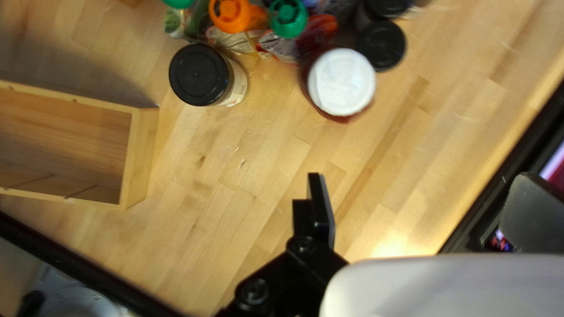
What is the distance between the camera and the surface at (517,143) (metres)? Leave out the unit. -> 0.405
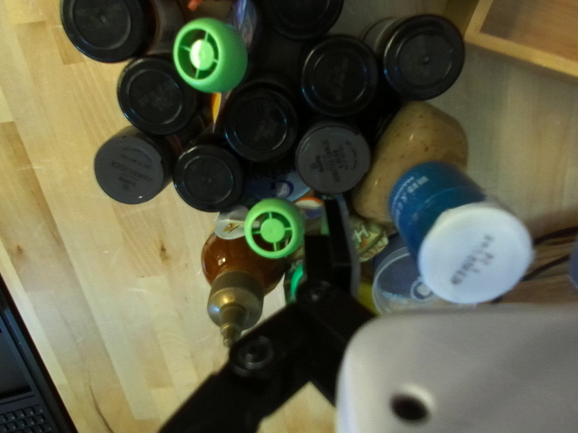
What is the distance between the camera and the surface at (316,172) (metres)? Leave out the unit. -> 0.244
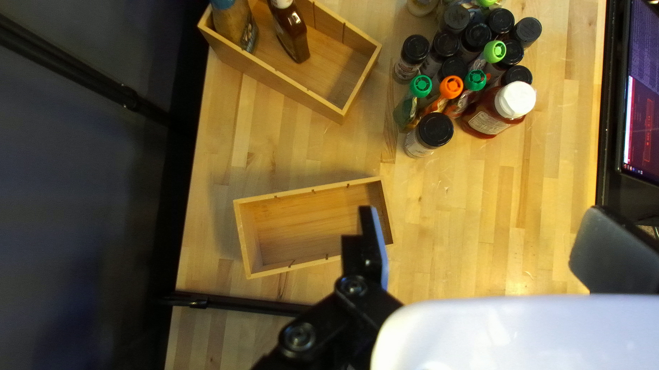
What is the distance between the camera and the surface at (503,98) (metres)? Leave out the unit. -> 0.545
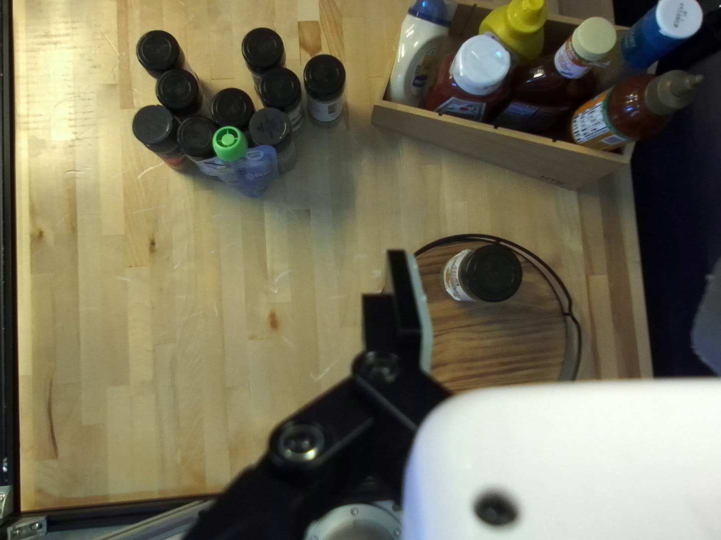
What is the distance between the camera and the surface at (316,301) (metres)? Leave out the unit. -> 0.640
